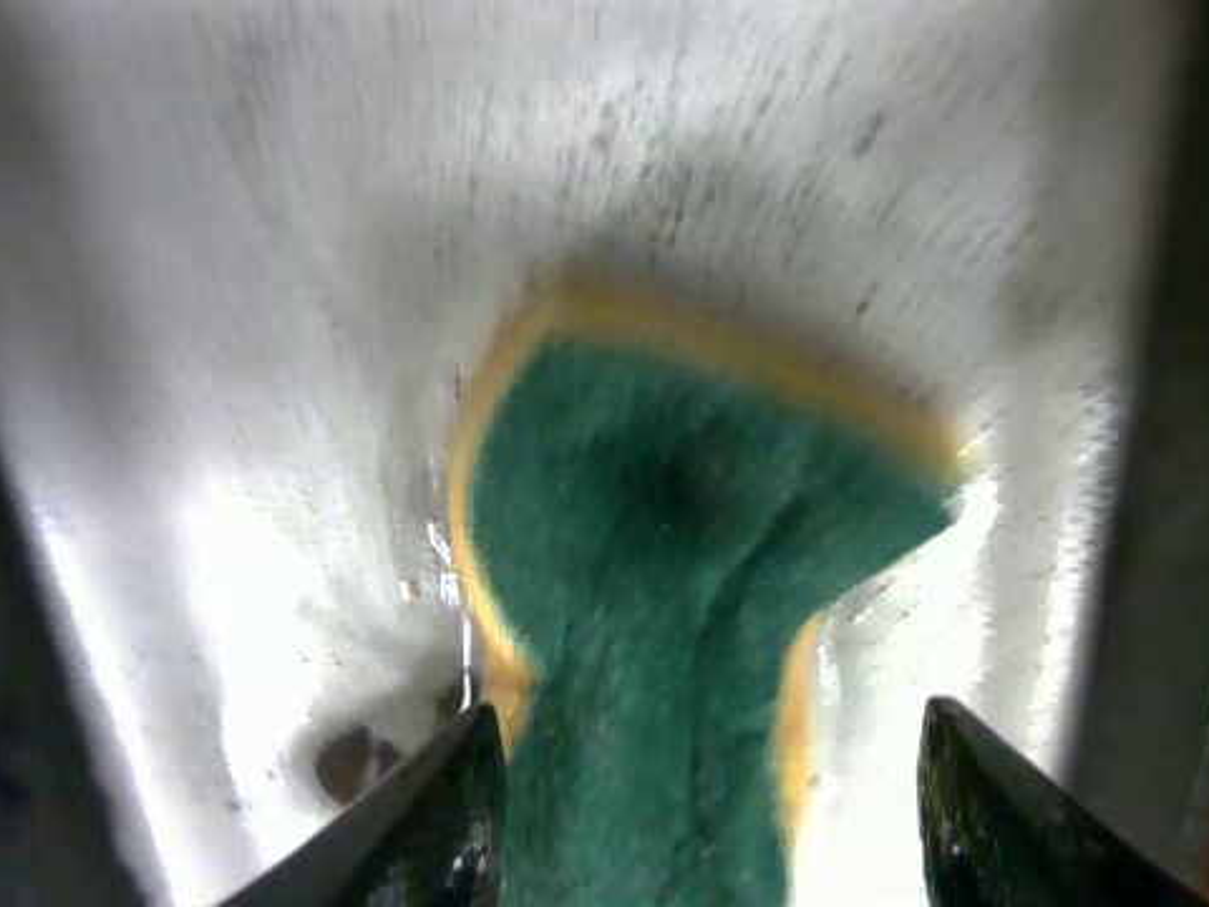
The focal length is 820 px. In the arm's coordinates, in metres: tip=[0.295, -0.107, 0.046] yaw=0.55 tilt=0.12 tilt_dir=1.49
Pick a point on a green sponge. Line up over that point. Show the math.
Green sponge: at (696, 482)
Spot straight below the gripper: (699, 605)
Offset right in the image ≈ -0.001 m
Offset up in the image ≈ 0.018 m
Image right, in the arm's axes = (cos(yaw), sin(yaw)) = (cos(0.55), sin(0.55)) = (0.853, 0.523)
Image up, in the arm's axes = (-sin(yaw), cos(yaw)) = (-0.523, 0.853)
Move = offset right * image right + offset up * image up = -0.001 * (0.853, 0.523) + 0.018 * (-0.523, 0.853) = (-0.010, 0.015) m
Target = tip + move = (0.295, -0.107) + (-0.010, 0.015) = (0.285, -0.092) m
Length of the move = sqrt((-0.010)^2 + 0.015^2) = 0.018 m
Lined up before moving (within 0.02 m)? 0.018 < 0.02, so yes
